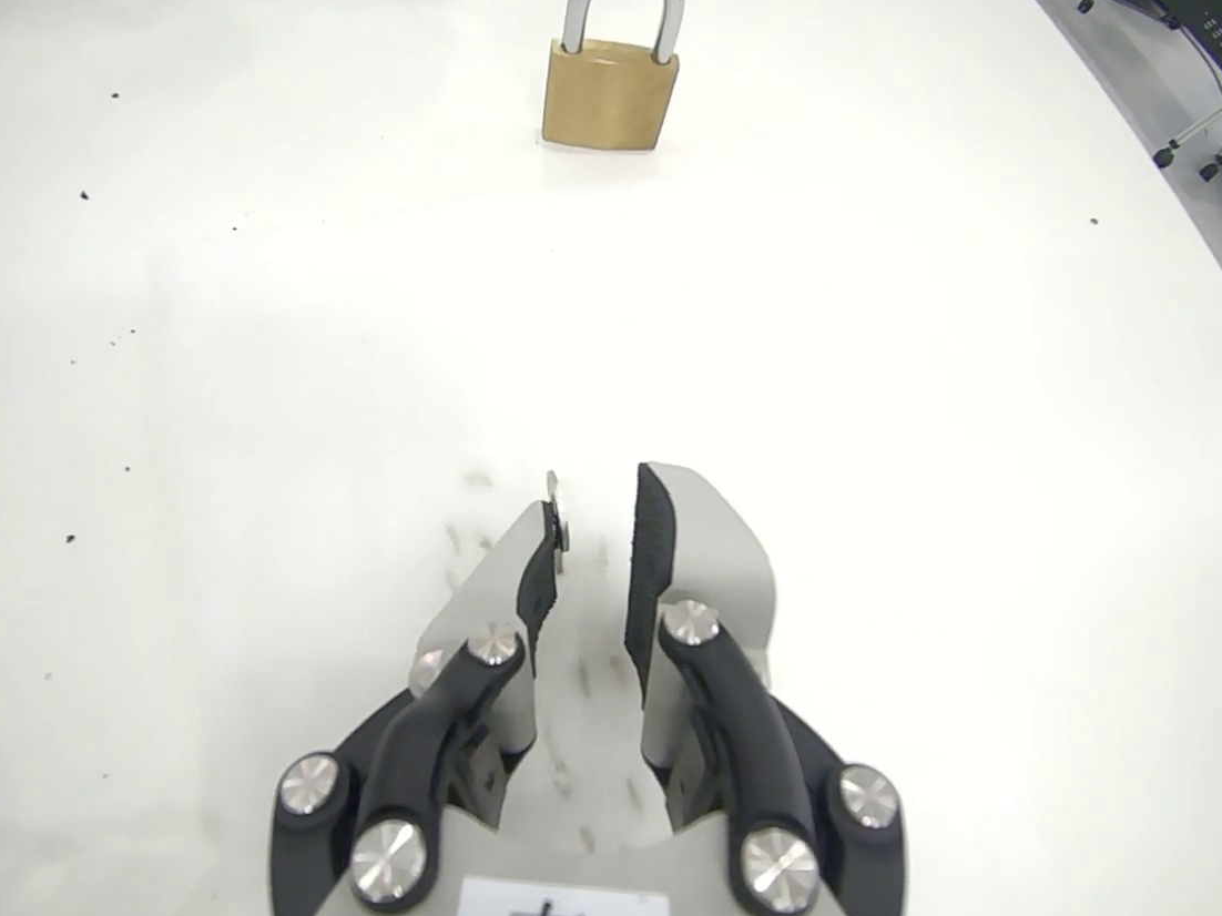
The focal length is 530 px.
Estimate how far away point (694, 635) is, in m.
0.084
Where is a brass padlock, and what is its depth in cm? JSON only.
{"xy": [608, 92], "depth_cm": 18.3}
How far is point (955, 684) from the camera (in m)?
0.144
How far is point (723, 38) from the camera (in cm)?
22.4
